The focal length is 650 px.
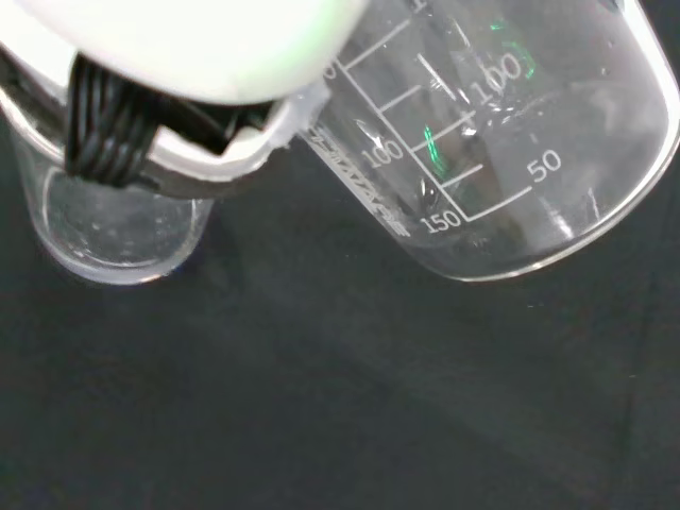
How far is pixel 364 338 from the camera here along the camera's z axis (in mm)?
281

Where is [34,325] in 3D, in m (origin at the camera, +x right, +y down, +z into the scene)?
(-0.113, 0.026, 0.240)

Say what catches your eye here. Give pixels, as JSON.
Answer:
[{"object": "held beaker", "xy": [499, 149]}]

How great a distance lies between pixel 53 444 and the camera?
0.229 meters

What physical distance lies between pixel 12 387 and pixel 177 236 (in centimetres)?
8.1

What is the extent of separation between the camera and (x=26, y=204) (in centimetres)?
25.3

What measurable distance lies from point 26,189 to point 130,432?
10.1 centimetres

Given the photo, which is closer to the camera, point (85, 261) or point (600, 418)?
point (85, 261)

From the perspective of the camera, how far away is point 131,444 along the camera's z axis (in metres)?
0.237

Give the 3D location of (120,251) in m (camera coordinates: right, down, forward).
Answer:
(-0.087, -0.002, 0.255)

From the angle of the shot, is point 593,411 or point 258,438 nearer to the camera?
point 258,438

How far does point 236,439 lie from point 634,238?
0.774ft

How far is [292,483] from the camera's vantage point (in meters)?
0.251

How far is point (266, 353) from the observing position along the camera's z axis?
264 millimetres

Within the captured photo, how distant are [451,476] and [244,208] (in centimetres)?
14.3

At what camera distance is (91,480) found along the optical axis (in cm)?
22.9

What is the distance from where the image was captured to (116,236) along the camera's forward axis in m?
0.256
